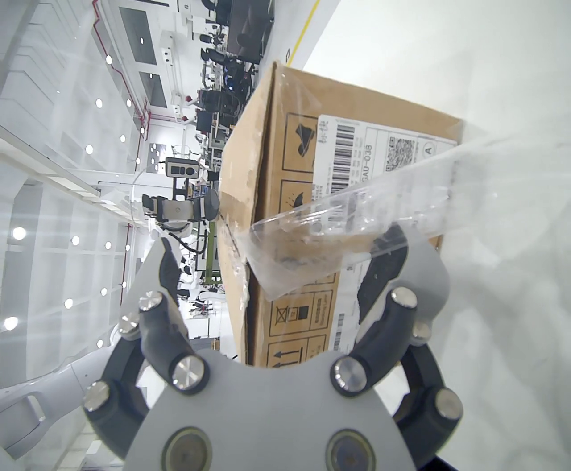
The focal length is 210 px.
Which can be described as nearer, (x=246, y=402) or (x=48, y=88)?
(x=246, y=402)

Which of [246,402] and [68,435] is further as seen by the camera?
[68,435]

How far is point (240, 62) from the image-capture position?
12.757 feet

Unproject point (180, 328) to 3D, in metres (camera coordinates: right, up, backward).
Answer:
(-0.033, -0.036, -0.074)

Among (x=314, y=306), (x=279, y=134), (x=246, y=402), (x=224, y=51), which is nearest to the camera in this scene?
(x=246, y=402)

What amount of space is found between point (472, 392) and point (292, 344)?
15.0 centimetres

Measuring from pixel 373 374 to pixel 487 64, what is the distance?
226 mm

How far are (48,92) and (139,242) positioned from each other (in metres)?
4.383

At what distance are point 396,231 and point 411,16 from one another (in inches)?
10.22

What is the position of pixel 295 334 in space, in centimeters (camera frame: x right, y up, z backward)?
(1.5, -7.8, -14.9)

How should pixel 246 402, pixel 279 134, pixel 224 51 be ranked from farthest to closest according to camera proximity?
pixel 224 51 > pixel 279 134 > pixel 246 402

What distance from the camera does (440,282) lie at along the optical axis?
7.3 cm

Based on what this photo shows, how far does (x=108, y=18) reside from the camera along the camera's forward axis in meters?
3.894

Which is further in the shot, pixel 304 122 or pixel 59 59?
pixel 59 59

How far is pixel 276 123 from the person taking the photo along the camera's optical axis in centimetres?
11.5

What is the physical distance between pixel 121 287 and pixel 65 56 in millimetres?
5625

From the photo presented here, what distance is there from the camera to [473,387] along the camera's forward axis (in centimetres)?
14.4

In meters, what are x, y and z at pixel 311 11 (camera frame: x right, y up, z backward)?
(0.356, 2.022, -1.858)

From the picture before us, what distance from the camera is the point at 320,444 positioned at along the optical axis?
4.4 cm

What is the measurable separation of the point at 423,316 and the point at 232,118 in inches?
197.48

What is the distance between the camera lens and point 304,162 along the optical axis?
0.124 meters

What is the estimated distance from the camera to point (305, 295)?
14.4cm

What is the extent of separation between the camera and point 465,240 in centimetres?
15.8
